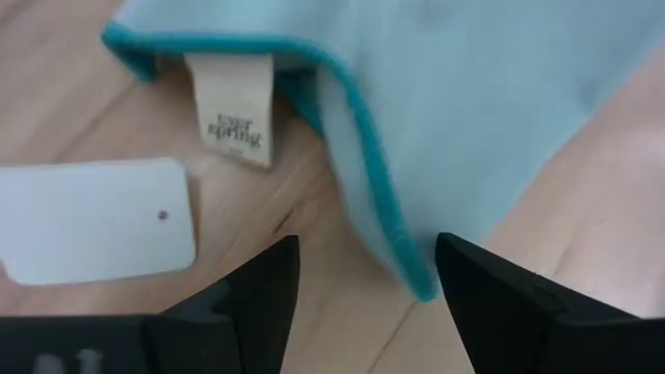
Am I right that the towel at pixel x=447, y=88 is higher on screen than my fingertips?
yes
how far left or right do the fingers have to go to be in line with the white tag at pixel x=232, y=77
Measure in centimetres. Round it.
4 to the left
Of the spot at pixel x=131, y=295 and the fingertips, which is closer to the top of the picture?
the fingertips
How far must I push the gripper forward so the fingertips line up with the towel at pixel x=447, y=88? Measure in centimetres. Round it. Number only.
4
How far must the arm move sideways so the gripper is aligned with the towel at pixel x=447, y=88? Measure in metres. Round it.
0.03 to the right
